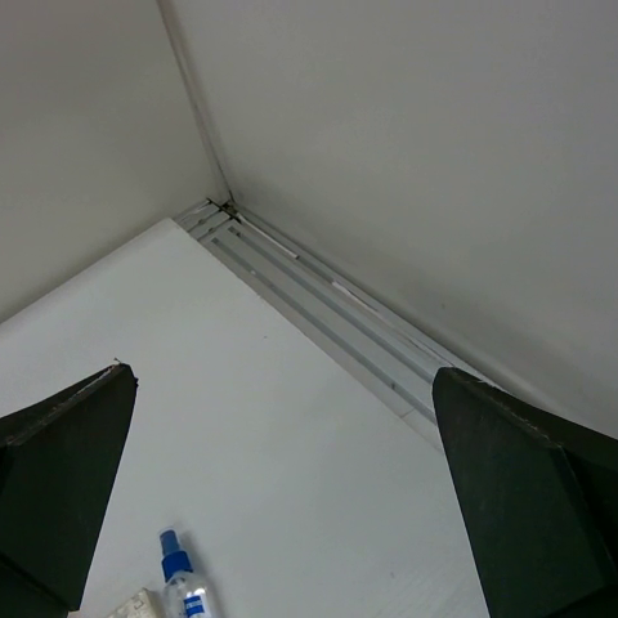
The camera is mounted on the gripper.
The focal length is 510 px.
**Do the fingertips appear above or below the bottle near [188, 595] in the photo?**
above

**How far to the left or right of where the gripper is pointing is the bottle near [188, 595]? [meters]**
0.070 m to the left

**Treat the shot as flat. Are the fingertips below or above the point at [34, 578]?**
above

